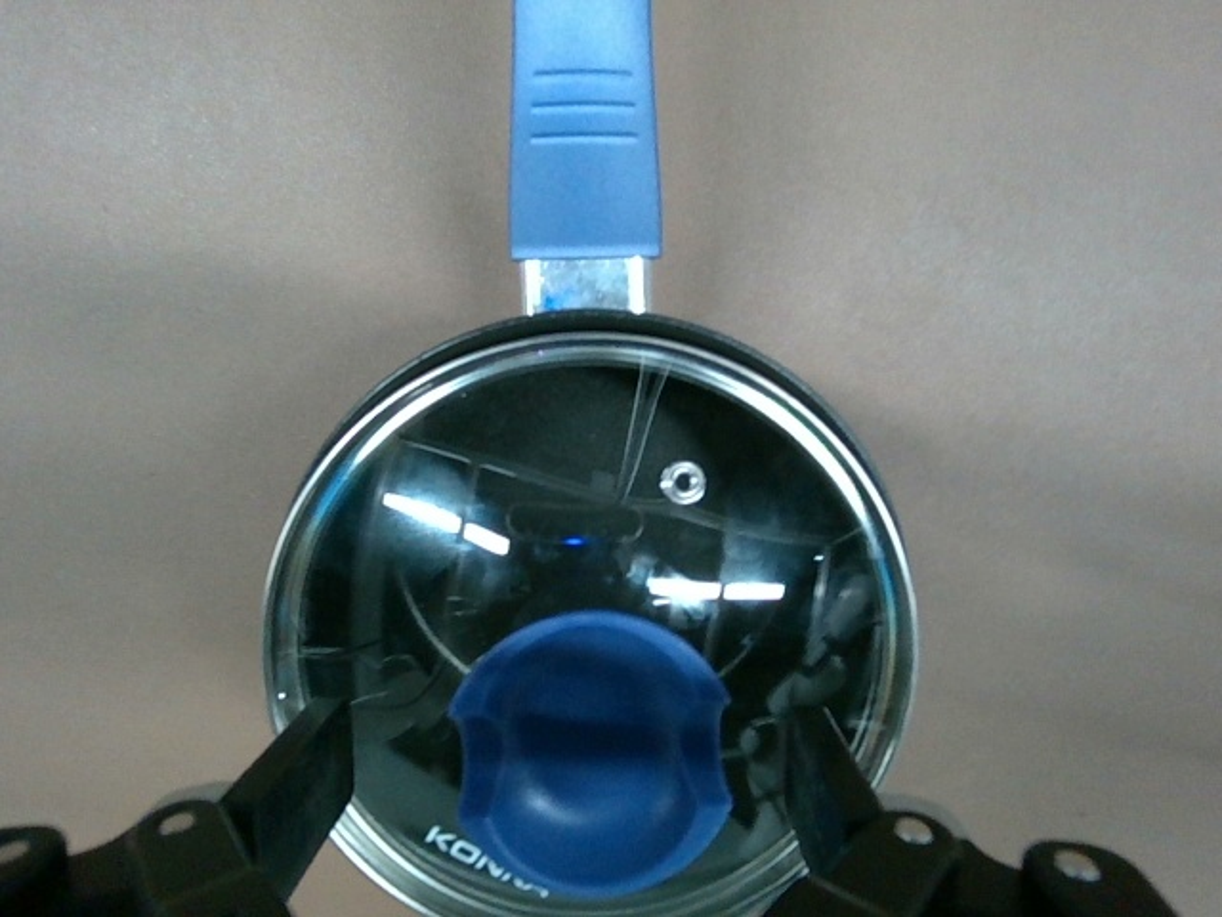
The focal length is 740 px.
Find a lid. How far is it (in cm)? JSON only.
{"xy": [562, 467], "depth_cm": 18.2}
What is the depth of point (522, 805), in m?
0.15
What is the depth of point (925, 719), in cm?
29.2
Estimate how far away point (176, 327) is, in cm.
25.3
